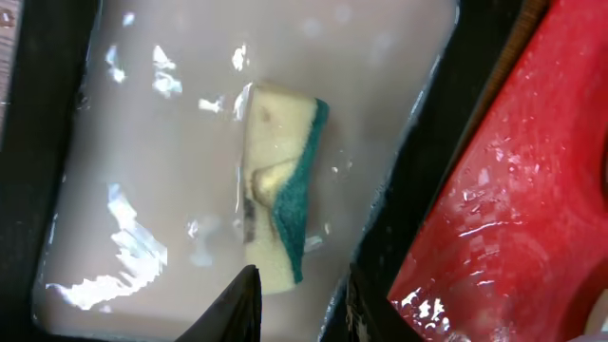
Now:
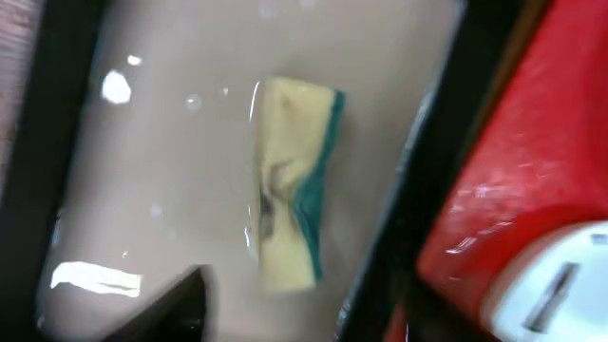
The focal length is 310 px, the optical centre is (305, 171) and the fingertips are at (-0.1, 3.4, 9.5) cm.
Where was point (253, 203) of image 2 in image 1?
[239, 201]
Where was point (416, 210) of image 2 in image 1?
[402, 218]
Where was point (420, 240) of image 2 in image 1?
[405, 249]
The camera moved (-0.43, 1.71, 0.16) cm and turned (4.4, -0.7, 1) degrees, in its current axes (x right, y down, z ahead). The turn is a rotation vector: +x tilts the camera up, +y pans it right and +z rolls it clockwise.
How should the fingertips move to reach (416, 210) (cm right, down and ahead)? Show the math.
Same point in image 1: (402, 218)
Lens distortion: small
Corrected for the turn = (402, 218) rotated by (-4.4, 0.7, -1) degrees = (409, 241)
Shift in y = 241 - 210 = 31 px
Pixels from centre = 241 - 171 = 70 px
Depth = (focal length * move down - pixels from centre * move ahead) / shift = (310 * 1.71 - 70 * 0.16) / 31 = (530.1 - 11.2) / 31 = 518.9 / 31 = 16.7 cm
Right of the camera = (x - centre x) * depth / focal length = (416 - 305) * 16.7 / 310 = 6.0 cm
Down from the camera = (y - centre y) * depth / focal length = (210 - 171) * 16.7 / 310 = 2.1 cm
Offset = (right, down, depth) - fingertips = (6.0, 2.1, 16.7) - (-0.1, 3.4, 9.5) = (6.1, -1.3, 7.2) cm
Between the fingers? no
